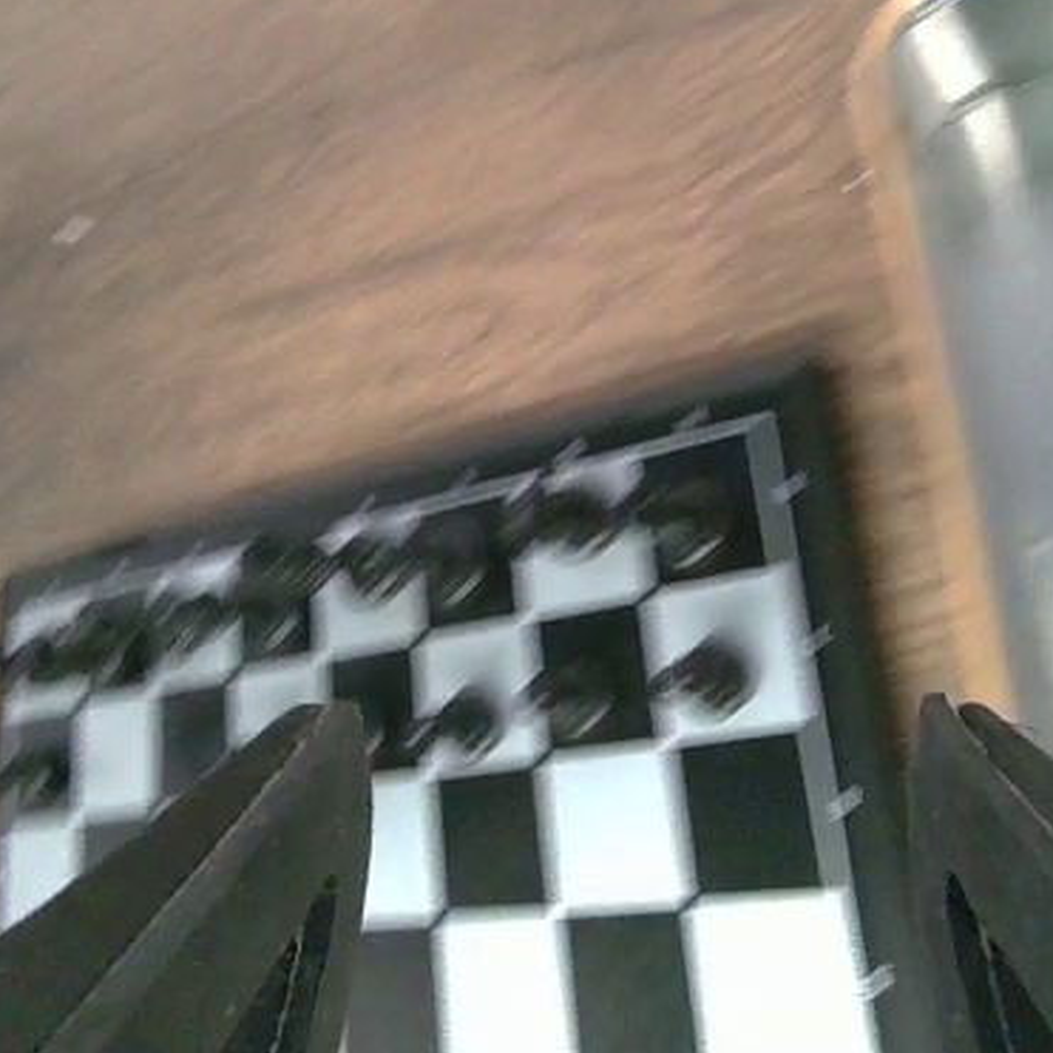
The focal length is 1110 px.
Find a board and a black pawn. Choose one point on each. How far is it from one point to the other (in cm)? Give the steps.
Board: pixel (645, 858), depth: about 23.1 cm
Black pawn: pixel (571, 693), depth: about 24.4 cm
Difference in the image plane: about 3.5 cm
Depth difference = 24.4 - 23.1 = 1.3 cm
Straight-line distance = sqrt(difference in the image plane^2 + depth difference^2) = sqrt(3.5^2 + 1.3^2) = 3.7 cm
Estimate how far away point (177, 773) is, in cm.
29.9
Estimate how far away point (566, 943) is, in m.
0.235
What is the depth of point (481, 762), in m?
0.255
